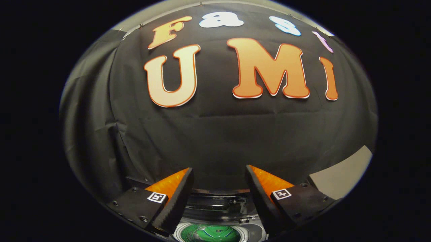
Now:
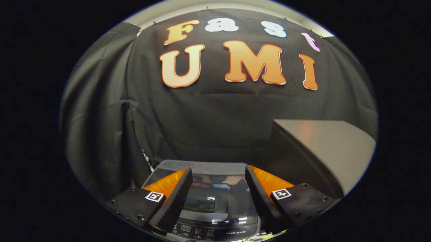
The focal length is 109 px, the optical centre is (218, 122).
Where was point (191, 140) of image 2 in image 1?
[195, 169]
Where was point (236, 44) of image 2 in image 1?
[246, 43]
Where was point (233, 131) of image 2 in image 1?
[245, 160]
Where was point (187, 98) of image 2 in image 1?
[183, 121]
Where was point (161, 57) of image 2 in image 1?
[145, 66]
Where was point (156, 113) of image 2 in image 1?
[149, 137]
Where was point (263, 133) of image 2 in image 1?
[279, 159]
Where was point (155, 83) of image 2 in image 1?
[143, 100]
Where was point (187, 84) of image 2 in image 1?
[182, 102]
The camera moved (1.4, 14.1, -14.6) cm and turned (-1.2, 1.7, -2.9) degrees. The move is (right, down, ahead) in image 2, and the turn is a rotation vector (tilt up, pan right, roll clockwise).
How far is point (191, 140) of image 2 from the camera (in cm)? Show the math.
In image 1: (195, 169)
Lens distortion: too large to triangulate
Estimated depth ~ 68.7 cm
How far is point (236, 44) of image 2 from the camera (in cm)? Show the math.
In image 1: (246, 43)
Lens distortion: too large to triangulate
Estimated depth ~ 46.4 cm
